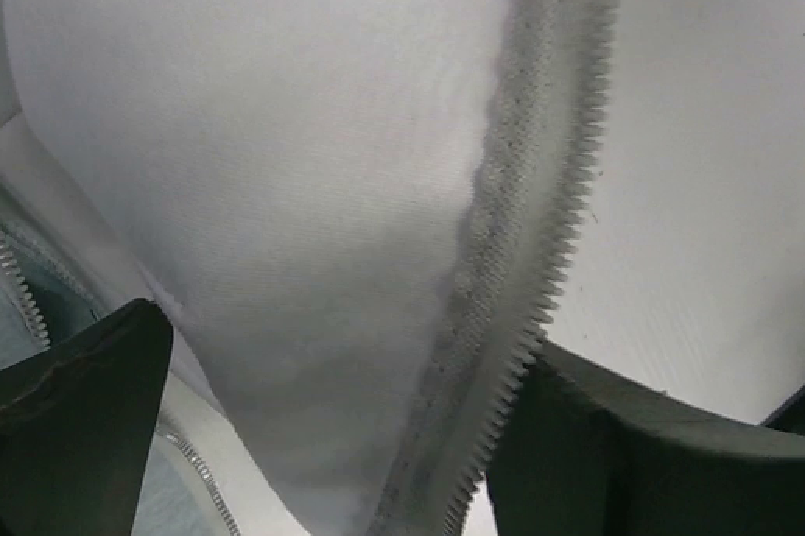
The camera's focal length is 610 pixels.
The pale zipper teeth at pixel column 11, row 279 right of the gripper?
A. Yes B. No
B
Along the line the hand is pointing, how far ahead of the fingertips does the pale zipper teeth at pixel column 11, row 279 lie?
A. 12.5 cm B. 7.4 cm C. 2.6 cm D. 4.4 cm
C
